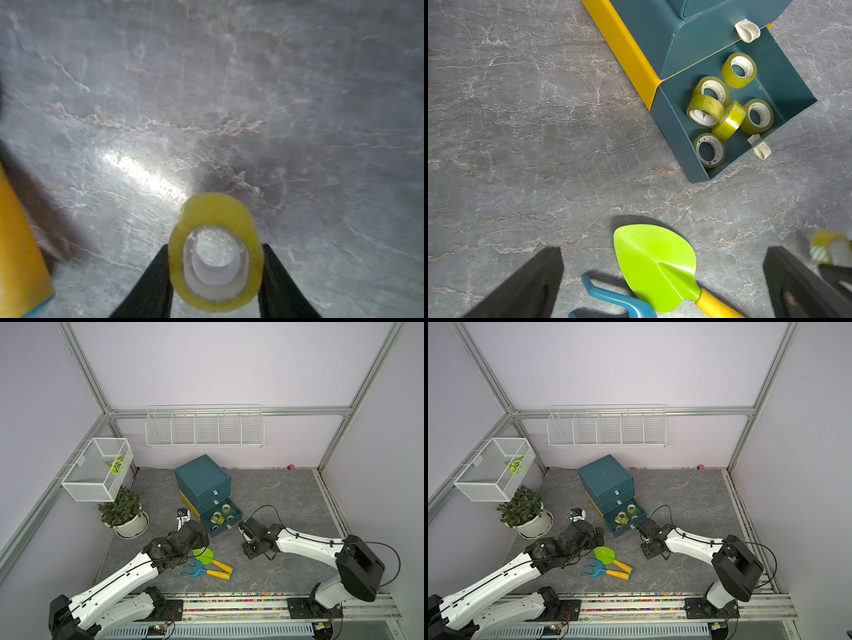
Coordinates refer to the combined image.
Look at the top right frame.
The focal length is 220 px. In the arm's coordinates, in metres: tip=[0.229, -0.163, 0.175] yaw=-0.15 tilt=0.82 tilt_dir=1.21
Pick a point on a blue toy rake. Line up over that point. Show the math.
Blue toy rake: at (642, 316)
Where the gripper would land: (629, 232)
Error right in the picture ≈ 0.016 m
Error up in the picture ≈ -0.071 m
Picture right, in the arm's axes = (cos(yaw), sin(yaw)) = (cos(-0.15), sin(-0.15)) = (0.989, -0.149)
Picture up, in the arm's axes = (-sin(yaw), cos(yaw)) = (0.149, 0.989)
Move = error right × picture right + error up × picture up = 0.016 × (0.989, -0.149) + (-0.071) × (0.149, 0.989) = (0.005, -0.073) m
Target = tip + move = (0.229, -0.163) + (0.005, -0.073) = (0.234, -0.236) m
Length of the move = √(0.005² + (-0.073)²) = 0.073 m
Lined up already (within 0.02 m)? 0.073 ≥ 0.02, so no
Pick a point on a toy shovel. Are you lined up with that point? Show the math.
Toy shovel: at (648, 279)
Where the gripper would land: (629, 232)
Error right in the picture ≈ 0.023 m
Error up in the picture ≈ -0.045 m
Picture right, in the arm's axes = (cos(yaw), sin(yaw)) = (cos(-0.15), sin(-0.15)) = (0.989, -0.149)
Picture up, in the arm's axes = (-sin(yaw), cos(yaw)) = (0.149, 0.989)
Move = error right × picture right + error up × picture up = 0.023 × (0.989, -0.149) + (-0.045) × (0.149, 0.989) = (0.016, -0.048) m
Target = tip + move = (0.229, -0.163) + (0.016, -0.048) = (0.245, -0.211) m
Length of the move = √(0.016² + (-0.048)²) = 0.051 m
Lined up (within 0.02 m)? 0.051 ≥ 0.02, so no
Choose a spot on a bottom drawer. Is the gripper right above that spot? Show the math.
Bottom drawer: at (792, 86)
Where the gripper would land: (629, 232)
Error right in the picture ≈ 0.213 m
Error up in the picture ≈ 0.172 m
Picture right, in the arm's axes = (cos(yaw), sin(yaw)) = (cos(-0.15), sin(-0.15)) = (0.989, -0.149)
Picture up, in the arm's axes = (-sin(yaw), cos(yaw)) = (0.149, 0.989)
Move = error right × picture right + error up × picture up = 0.213 × (0.989, -0.149) + 0.172 × (0.149, 0.989) = (0.236, 0.138) m
Target = tip + move = (0.229, -0.163) + (0.236, 0.138) = (0.465, -0.025) m
Length of the move = √(0.236² + 0.138²) = 0.273 m
Lined up (within 0.02 m)? 0.273 ≥ 0.02, so no
